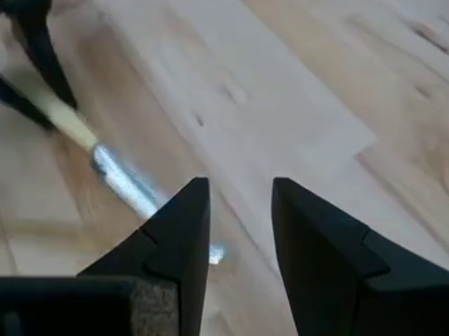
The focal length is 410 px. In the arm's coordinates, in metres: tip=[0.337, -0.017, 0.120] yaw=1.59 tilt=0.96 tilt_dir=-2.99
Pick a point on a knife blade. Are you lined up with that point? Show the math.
Knife blade: at (131, 185)
Going straight down, the gripper lands at: (270, 291)
Offset right in the picture ≈ -0.080 m
Offset up in the picture ≈ 0.065 m
Picture right, in the arm's axes = (cos(yaw), sin(yaw)) = (cos(1.59), sin(1.59)) = (-0.019, 1.000)
Picture up, in the arm's axes = (-sin(yaw), cos(yaw)) = (-1.000, -0.019)
Move = offset right × picture right + offset up × picture up = -0.080 × (-0.019, 1.000) + 0.065 × (-1.000, -0.019) = (-0.063, -0.081) m
New position = tip + move = (0.337, -0.017) + (-0.063, -0.081) = (0.274, -0.098) m
Distance to move = √((-0.063)² + (-0.081)²) = 0.103 m
Lined up (within 0.02 m)? 0.103 ≥ 0.02, so no
